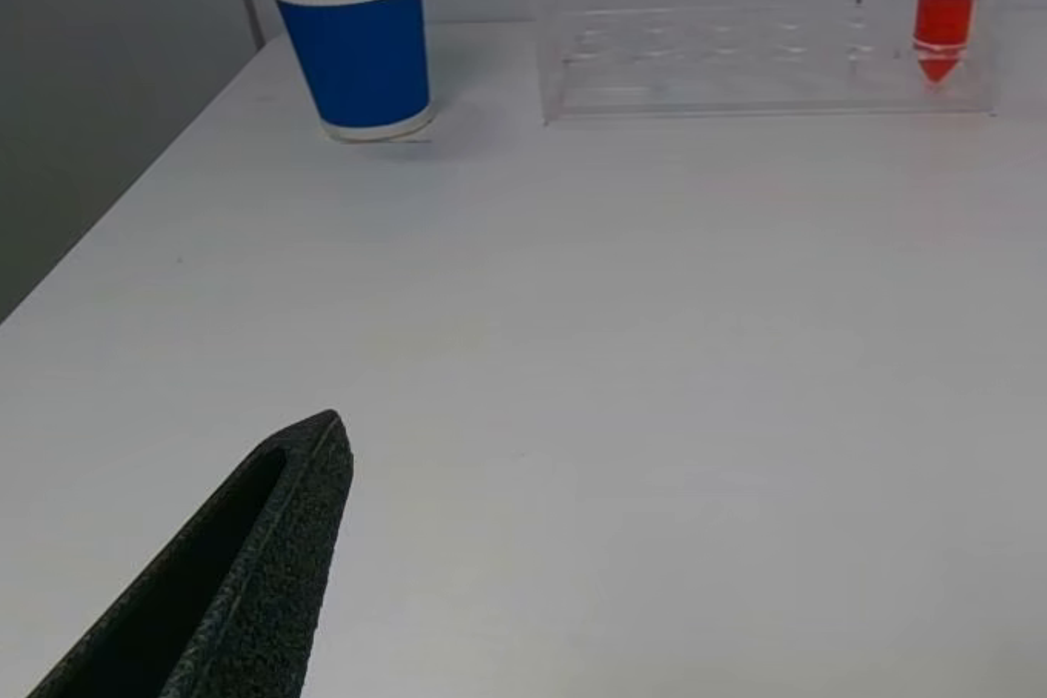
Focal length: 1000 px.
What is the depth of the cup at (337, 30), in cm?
49.3
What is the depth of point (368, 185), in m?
0.493
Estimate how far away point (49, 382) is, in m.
0.372
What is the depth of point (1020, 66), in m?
0.579
